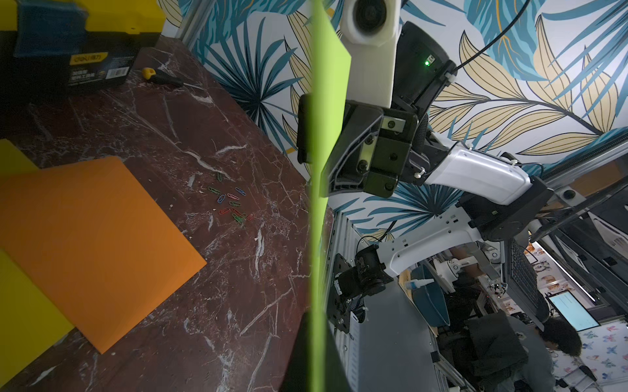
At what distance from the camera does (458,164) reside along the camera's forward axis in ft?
1.007

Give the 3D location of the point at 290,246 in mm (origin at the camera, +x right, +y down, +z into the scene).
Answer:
(-56, 117, 535)

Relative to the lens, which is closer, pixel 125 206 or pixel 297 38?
pixel 125 206

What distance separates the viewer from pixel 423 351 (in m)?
0.733

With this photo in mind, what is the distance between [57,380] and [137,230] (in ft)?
0.518

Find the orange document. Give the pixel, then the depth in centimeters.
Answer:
[91,245], 26.7 centimeters

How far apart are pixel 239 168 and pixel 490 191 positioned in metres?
0.508

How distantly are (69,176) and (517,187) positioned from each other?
2.111 feet

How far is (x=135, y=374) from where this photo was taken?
9.39 inches

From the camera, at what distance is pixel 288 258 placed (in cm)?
50.8

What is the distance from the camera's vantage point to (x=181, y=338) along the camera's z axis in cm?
28.4

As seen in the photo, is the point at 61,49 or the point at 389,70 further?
the point at 61,49

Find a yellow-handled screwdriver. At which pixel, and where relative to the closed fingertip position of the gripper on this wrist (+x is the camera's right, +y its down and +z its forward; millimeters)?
[161, 78], offset (-333, -291, 386)

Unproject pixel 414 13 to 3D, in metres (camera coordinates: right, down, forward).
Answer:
(0.254, -0.428, 0.552)

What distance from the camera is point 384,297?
735 mm

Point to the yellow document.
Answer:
(21, 304)

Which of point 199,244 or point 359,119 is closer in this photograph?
point 359,119

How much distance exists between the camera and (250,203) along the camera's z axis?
510 mm

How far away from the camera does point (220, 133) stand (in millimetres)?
562

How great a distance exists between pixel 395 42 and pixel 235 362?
0.402 meters
